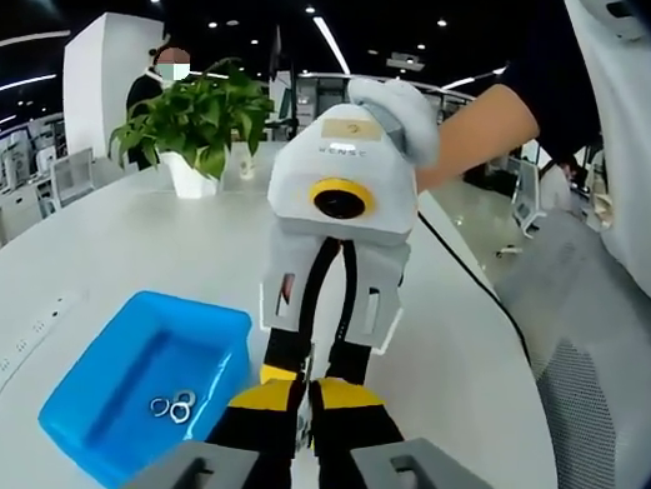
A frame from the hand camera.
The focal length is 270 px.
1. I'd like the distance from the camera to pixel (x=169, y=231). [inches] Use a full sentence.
Looking through the camera, pixel (x=169, y=231) is about 16.9 in away.
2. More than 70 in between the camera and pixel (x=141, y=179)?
no
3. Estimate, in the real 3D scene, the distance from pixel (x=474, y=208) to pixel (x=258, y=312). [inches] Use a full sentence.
The real-world distance between pixel (x=474, y=208) and pixel (x=258, y=312) is approximately 154.5 in.
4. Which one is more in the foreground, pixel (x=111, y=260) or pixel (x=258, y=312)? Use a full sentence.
From the camera's viewpoint, the closer of pixel (x=111, y=260) and pixel (x=258, y=312) is pixel (x=258, y=312).
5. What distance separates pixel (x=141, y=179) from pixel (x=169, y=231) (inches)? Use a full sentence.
The 3D distance between pixel (x=141, y=179) and pixel (x=169, y=231) comes to 23.5 in.
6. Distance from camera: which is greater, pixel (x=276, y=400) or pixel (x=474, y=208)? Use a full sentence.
Ranking pixel (x=276, y=400) and pixel (x=474, y=208) by depth, the farther comes out as pixel (x=474, y=208).
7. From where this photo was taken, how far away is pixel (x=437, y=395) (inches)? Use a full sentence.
Measured from the camera, pixel (x=437, y=395) is 7.5 in away.
